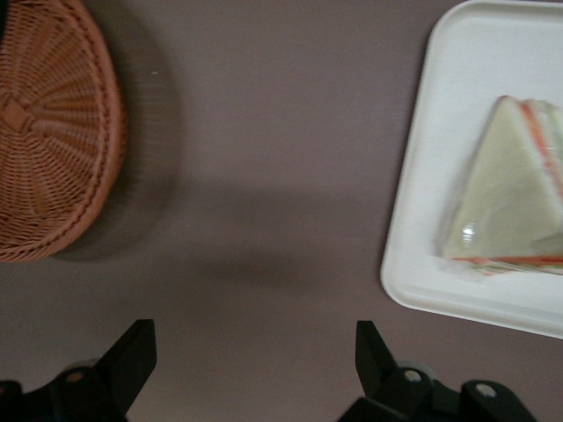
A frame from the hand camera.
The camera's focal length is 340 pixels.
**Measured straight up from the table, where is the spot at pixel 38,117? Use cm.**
1.7 cm

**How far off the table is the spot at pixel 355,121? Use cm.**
0.0 cm

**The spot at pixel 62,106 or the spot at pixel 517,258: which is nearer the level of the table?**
The spot at pixel 62,106

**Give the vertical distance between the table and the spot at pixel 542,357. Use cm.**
0.0 cm

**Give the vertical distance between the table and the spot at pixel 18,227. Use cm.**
2.4 cm

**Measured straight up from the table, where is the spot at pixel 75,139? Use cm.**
1.7 cm

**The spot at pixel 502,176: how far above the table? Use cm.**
2.4 cm

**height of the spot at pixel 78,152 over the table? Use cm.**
1.6 cm

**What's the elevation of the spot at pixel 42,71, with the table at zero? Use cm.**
1.7 cm

